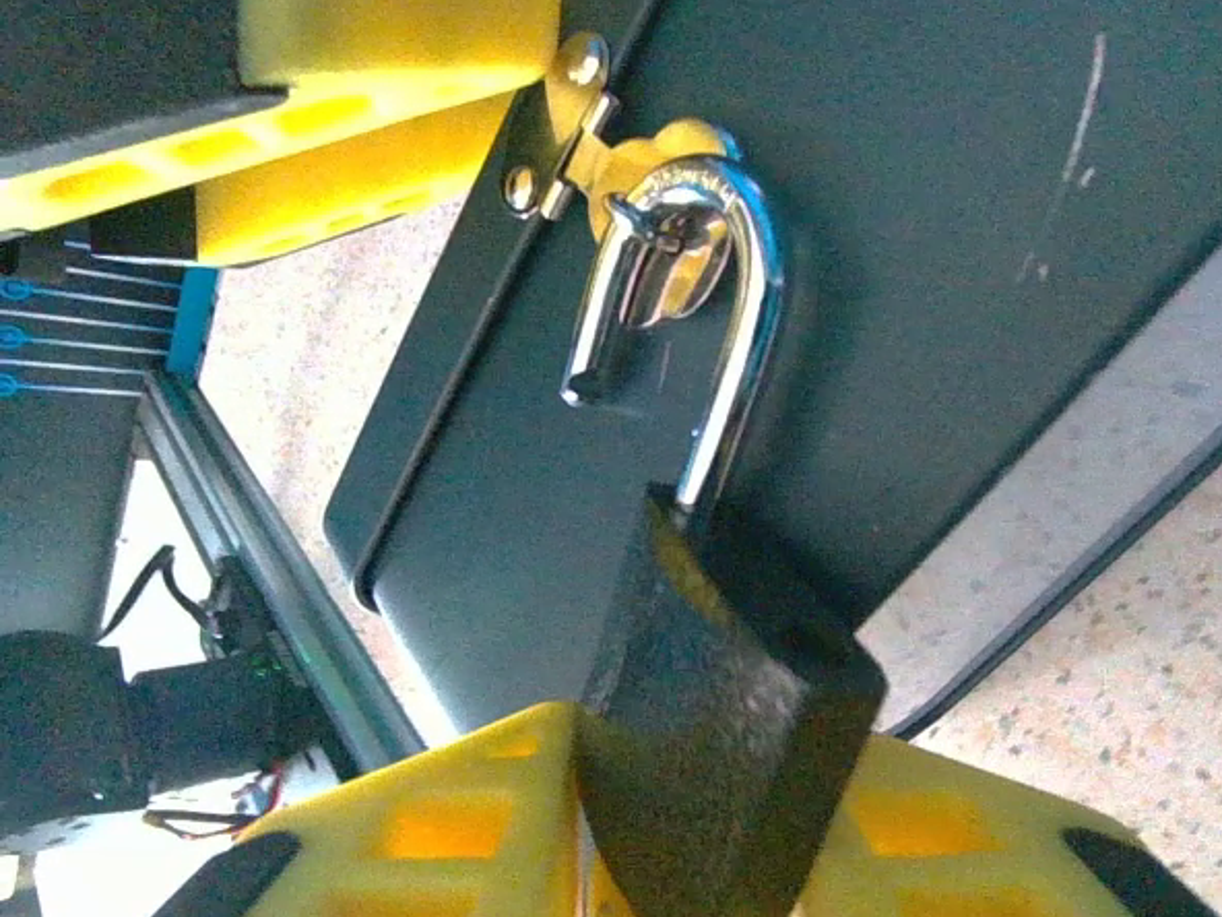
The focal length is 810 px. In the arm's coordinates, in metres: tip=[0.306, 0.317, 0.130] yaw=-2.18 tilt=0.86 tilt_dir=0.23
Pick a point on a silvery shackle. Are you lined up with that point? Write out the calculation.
Silvery shackle: at (748, 335)
Going straight down, the gripper lands at: (1018, 627)
Gap right in the picture ≈ 0.020 m, after correcting for the viewing angle (in raw pixels, the point is left of the landing spot)
Gap up in the picture ≈ 0.043 m
Picture right, in the arm's axes = (cos(yaw), sin(yaw)) = (cos(-2.18), sin(-2.18)) = (-0.572, -0.820)
Picture up, in the arm's axes = (-sin(yaw), cos(yaw)) = (0.820, -0.572)
Move = gap right * picture right + gap up * picture up = 0.020 * (-0.572, -0.820) + 0.043 * (0.820, -0.572) = (0.024, -0.041) m
Target = tip + move = (0.306, 0.317) + (0.024, -0.041) = (0.330, 0.276) m
Distance to move = sqrt(0.024^2 + (-0.041)^2) = 0.048 m
Lined up (within 0.02 m)? 0.048 >= 0.02, so no
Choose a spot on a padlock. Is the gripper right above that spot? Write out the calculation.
Padlock: at (713, 697)
Going straight down, the gripper lands at: (1018, 627)
Gap right in the picture ≈ 0.024 m, after correcting for the viewing angle (in raw pixels, the point is left of the landing spot)
Gap up in the picture ≈ 0.013 m, after correcting for the viewing angle (in raw pixels, the point is below the landing spot)
Picture right, in the arm's axes = (cos(yaw), sin(yaw)) = (cos(-2.18), sin(-2.18)) = (-0.572, -0.820)
Picture up, in the arm's axes = (-sin(yaw), cos(yaw)) = (0.820, -0.572)
Move = gap right * picture right + gap up * picture up = 0.024 * (-0.572, -0.820) + 0.013 * (0.820, -0.572) = (-0.003, -0.027) m
Target = tip + move = (0.306, 0.317) + (-0.003, -0.027) = (0.303, 0.290) m
Distance to move = sqrt((-0.003)^2 + (-0.027)^2) = 0.027 m
Lined up (within 0.02 m)? 0.027 >= 0.02, so no
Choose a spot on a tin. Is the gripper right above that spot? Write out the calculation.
Tin: at (929, 255)
Going straight down, the gripper lands at: (1018, 627)
Gap right in the picture ≈ 0.036 m, after correcting for the viewing angle (in raw pixels, the point is left of the landing spot)
Gap up in the picture ≈ 0.048 m
Picture right, in the arm's axes = (cos(yaw), sin(yaw)) = (cos(-2.18), sin(-2.18)) = (-0.572, -0.820)
Picture up, in the arm's axes = (-sin(yaw), cos(yaw)) = (0.820, -0.572)
Move = gap right * picture right + gap up * picture up = 0.036 * (-0.572, -0.820) + 0.048 * (0.820, -0.572) = (0.019, -0.057) m
Target = tip + move = (0.306, 0.317) + (0.019, -0.057) = (0.325, 0.260) m
Distance to move = sqrt(0.019^2 + (-0.057)^2) = 0.060 m
Lined up (within 0.02 m)? 0.060 >= 0.02, so no
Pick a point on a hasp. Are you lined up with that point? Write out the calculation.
Hasp: at (562, 129)
Going straight down, the gripper lands at: (1018, 627)
Gap right in the picture ≈ -0.006 m
Gap up in the picture ≈ 0.071 m
Picture right, in the arm's axes = (cos(yaw), sin(yaw)) = (cos(-2.18), sin(-2.18)) = (-0.572, -0.820)
Picture up, in the arm's axes = (-sin(yaw), cos(yaw)) = (0.820, -0.572)
Move = gap right * picture right + gap up * picture up = -0.006 * (-0.572, -0.820) + 0.071 * (0.820, -0.572) = (0.062, -0.036) m
Target = tip + move = (0.306, 0.317) + (0.062, -0.036) = (0.368, 0.281) m
Distance to move = sqrt(0.062^2 + (-0.036)^2) = 0.072 m
Lined up (within 0.02 m)? 0.072 >= 0.02, so no
